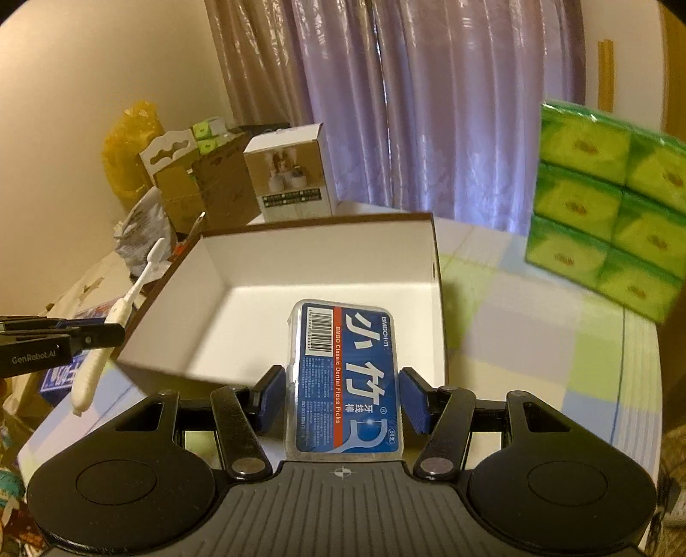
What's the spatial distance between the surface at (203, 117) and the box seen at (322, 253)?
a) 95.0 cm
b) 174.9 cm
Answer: b
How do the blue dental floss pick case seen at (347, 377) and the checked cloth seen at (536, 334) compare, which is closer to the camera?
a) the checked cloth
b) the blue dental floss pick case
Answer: b
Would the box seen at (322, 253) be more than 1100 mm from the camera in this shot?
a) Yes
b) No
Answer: b
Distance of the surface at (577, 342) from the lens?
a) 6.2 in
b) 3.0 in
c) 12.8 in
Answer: c
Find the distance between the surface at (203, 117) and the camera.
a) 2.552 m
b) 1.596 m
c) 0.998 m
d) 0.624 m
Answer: b
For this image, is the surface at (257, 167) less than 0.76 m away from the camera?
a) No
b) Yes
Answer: b
